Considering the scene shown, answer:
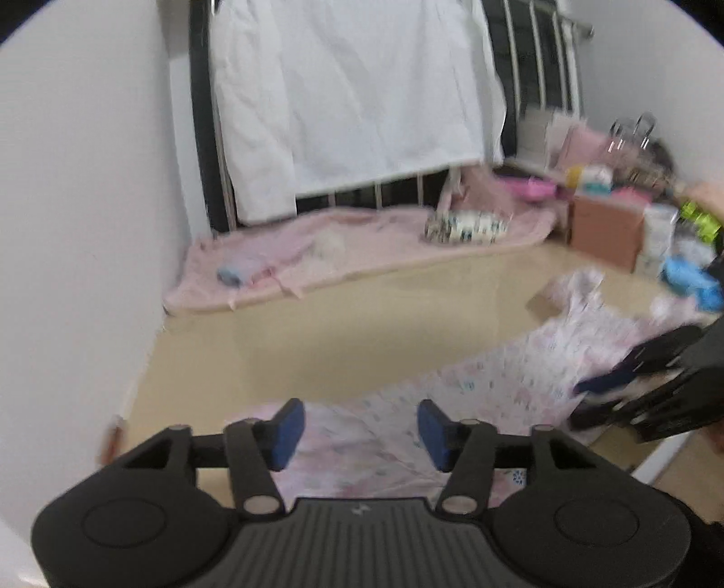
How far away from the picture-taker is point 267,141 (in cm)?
65.5

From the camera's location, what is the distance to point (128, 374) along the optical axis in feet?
1.098

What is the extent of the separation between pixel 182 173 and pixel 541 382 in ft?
3.091

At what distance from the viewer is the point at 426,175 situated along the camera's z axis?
891 millimetres

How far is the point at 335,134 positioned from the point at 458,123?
1.074 feet

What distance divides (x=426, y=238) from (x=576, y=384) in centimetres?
54.3

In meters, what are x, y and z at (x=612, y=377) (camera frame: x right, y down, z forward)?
(0.212, 0.041, 0.226)

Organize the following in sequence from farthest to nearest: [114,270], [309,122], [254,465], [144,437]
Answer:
[309,122] > [114,270] > [144,437] > [254,465]

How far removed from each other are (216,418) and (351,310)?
24.8 centimetres

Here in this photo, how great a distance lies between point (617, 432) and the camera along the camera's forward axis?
0.719 feet

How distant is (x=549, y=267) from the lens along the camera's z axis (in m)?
0.572

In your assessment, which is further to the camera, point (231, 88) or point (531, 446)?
point (231, 88)

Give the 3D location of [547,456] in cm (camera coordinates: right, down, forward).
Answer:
(4.9, 3.4, 7.5)

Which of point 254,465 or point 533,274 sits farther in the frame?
point 533,274

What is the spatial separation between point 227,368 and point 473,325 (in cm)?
30.1

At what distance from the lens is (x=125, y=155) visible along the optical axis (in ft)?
1.223

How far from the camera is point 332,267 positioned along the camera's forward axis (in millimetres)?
592

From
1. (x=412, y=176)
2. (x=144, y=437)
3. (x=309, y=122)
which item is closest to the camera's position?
(x=144, y=437)

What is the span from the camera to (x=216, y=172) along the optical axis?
78.0cm

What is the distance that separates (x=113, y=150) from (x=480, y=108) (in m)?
0.907

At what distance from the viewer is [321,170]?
74.6cm

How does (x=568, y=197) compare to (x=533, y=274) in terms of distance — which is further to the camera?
(x=568, y=197)

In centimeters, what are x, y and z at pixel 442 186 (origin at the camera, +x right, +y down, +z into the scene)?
(23.7, -41.7, 91.0)
